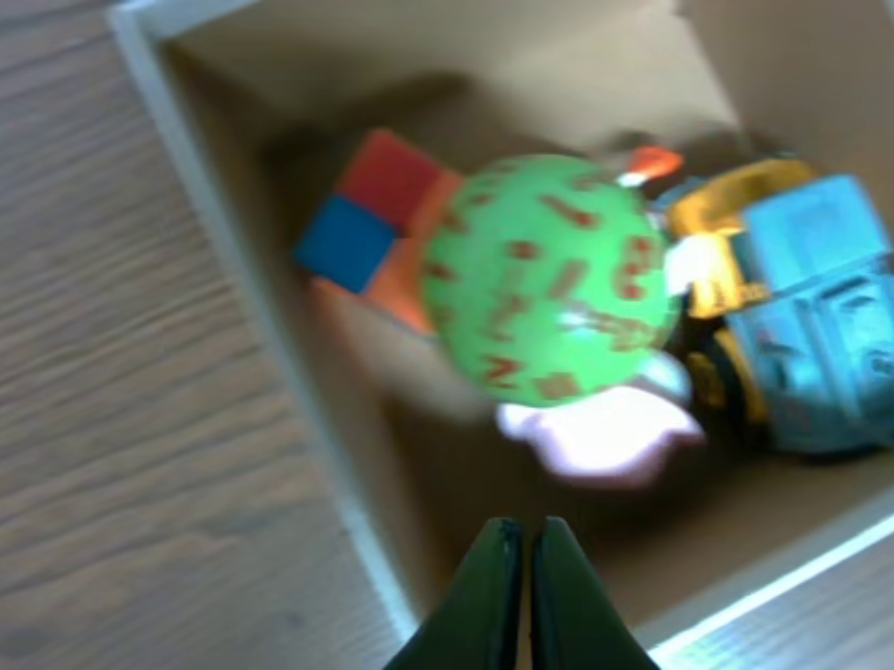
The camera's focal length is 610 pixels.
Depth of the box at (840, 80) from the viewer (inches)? 7.3 inches
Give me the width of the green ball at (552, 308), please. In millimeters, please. 56 millimeters
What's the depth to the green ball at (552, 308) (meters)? 0.130 meters
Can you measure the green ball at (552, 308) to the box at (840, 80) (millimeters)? 130 millimeters
